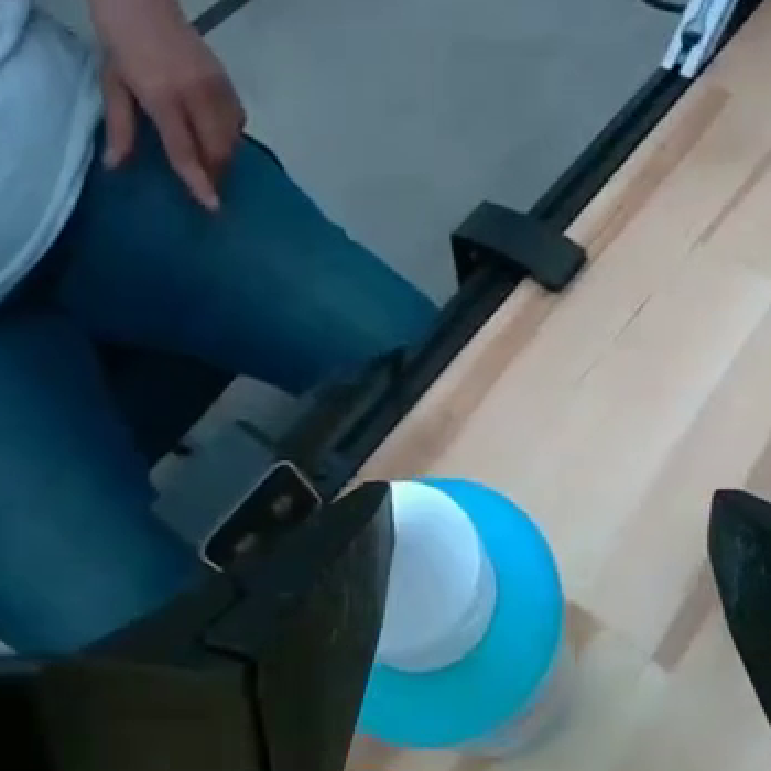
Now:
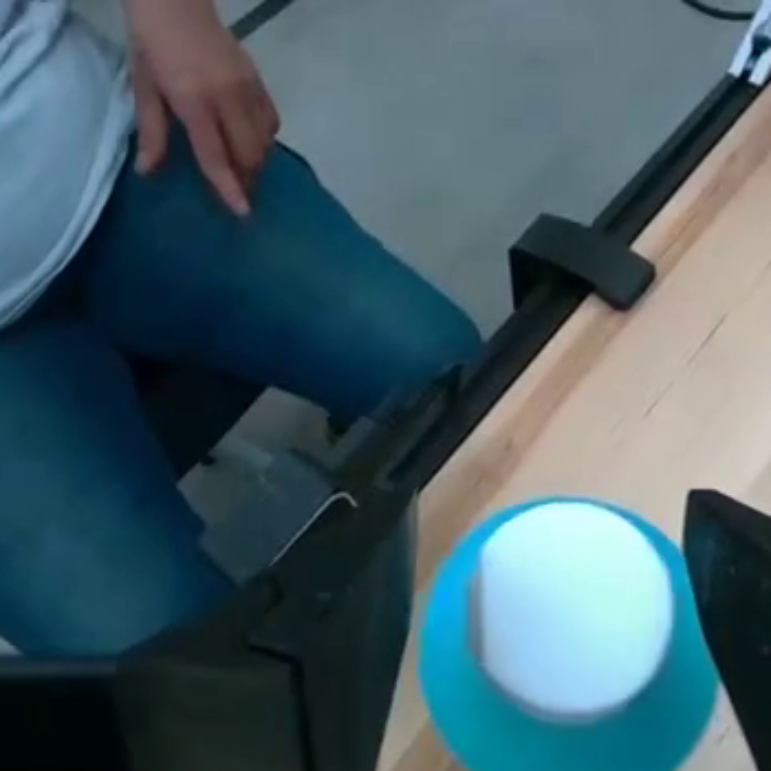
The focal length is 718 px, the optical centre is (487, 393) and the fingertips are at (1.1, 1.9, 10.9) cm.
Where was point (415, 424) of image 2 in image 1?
[359, 400]
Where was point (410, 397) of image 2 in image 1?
[351, 374]
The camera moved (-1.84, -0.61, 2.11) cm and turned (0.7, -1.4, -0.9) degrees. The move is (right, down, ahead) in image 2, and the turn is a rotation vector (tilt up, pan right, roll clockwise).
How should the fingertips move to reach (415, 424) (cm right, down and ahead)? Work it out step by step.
Match in image 1: (359, 400)
Lens distortion: small
Corrected for the turn = (359, 400) rotated by (-0.7, 1.4, 0.9) degrees = (377, 407)
Parallax in x = 377 − 415 = -38 px
Pixels from centre = 377 − 487 = -110 px
Depth = (focal length × move right − pixels from centre × move ahead) / parallax = (718 × (-1.84) − (-110) × 2.11) / (-38) = (-1321.12 − (-232.1)) / (-38) = -1089.02 / (-38) = 28.7 cm
Right of the camera = (x − centre x) × depth / focal length = (415 − 487) × 28.7 / 718 = -2.9 cm
Down from the camera = (y − centre y) × depth / focal length = (424 − 393) × 28.7 / 718 = 1.2 cm
Offset = (right, down, depth) − fingertips = (-2.9, 1.2, 28.7) − (1.1, 1.9, 10.9) = (-4.0, -0.7, 17.8) cm
Between the fingers? no
